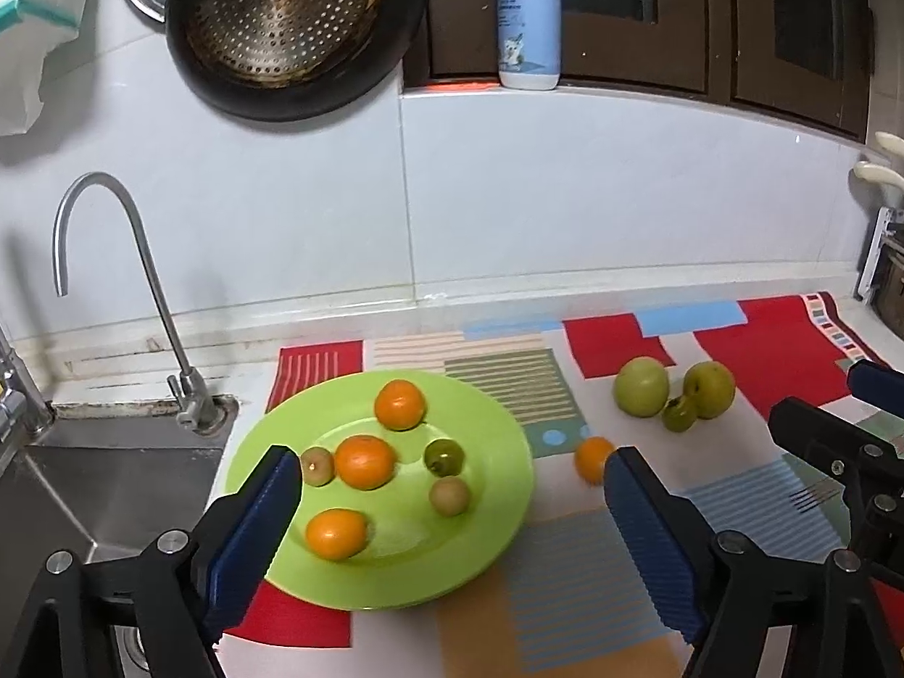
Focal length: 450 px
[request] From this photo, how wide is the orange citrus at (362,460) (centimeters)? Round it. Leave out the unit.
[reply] 4
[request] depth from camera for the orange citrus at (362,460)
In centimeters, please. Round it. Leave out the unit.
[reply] 28
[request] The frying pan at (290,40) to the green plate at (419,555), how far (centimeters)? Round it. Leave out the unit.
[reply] 38
